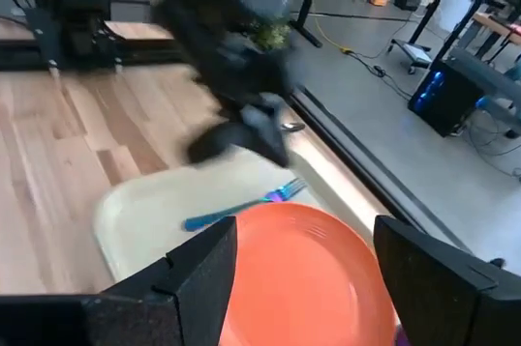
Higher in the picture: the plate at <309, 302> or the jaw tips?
the jaw tips

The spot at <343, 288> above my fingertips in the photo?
no

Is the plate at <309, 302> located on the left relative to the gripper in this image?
no

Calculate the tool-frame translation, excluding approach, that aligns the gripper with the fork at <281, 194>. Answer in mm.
7 mm left, 169 mm down

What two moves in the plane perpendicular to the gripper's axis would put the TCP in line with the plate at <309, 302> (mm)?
30 mm right, 255 mm down

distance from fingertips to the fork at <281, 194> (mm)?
roughly 437 mm

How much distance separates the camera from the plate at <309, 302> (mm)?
roughly 422 mm

